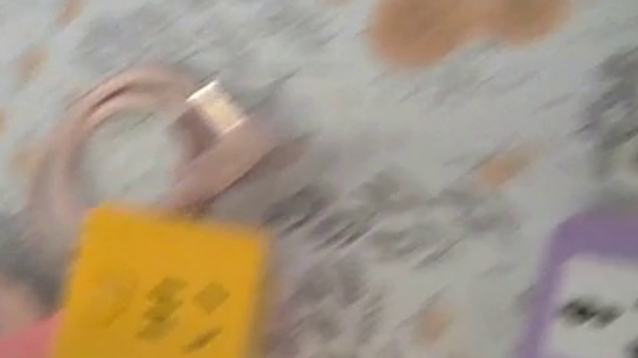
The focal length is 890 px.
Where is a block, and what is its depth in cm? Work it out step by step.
Pixel: (169, 278)
Edge pixels: (66, 293), (261, 332)
Apparent size = sqrt((261 - 66)^2 + (332 - 293)^2) = 199 px
Actual size ≈ 6.2 cm
Distance = focal length * actual size / apparent size = 890 * 6.2 / 199 = 27.7 cm
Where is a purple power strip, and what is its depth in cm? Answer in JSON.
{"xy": [606, 350], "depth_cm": 26.7}
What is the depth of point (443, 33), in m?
0.359
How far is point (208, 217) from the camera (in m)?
0.387
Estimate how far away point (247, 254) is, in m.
0.275
